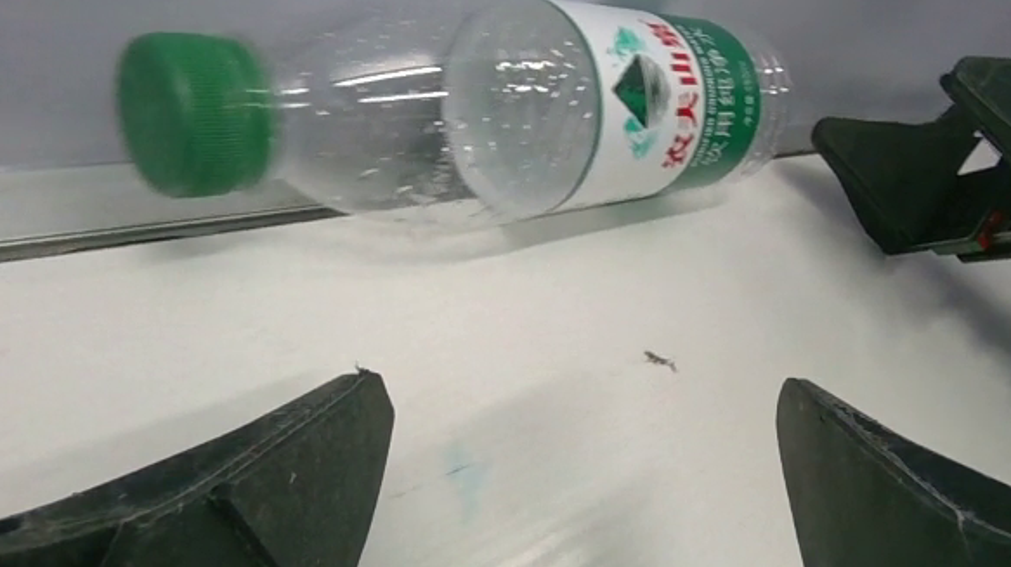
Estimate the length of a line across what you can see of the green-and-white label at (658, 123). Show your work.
Physical size ~ 5.4 cm
Opposite edges: (655, 15), (660, 192)
Apparent size = sqrt((660 - 655)**2 + (192 - 15)**2) = 177 px
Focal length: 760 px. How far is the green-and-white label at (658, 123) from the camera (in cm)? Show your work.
Distance from the camera = focal length * physical size / apparent size = 760 * 5.4 / 177 = 23.2 cm
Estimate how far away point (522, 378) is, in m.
0.204
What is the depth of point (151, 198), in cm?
18.4
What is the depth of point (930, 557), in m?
0.078
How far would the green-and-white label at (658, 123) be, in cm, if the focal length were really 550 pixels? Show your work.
Distance from the camera = focal length * physical size / apparent size = 550 * 5.4 / 177 = 16.8 cm
